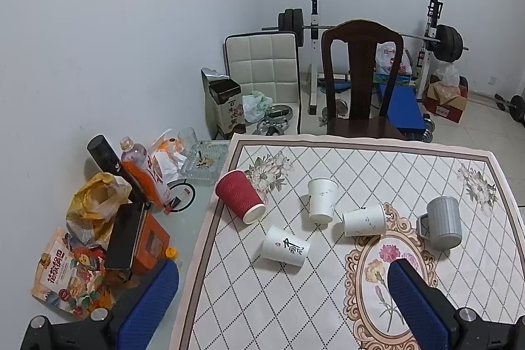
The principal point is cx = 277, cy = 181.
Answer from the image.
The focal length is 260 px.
x, y, z in meters of the grey ribbed mug relative to the camera (x forward, y left, z up)? Answer: (0.472, -0.344, -0.086)
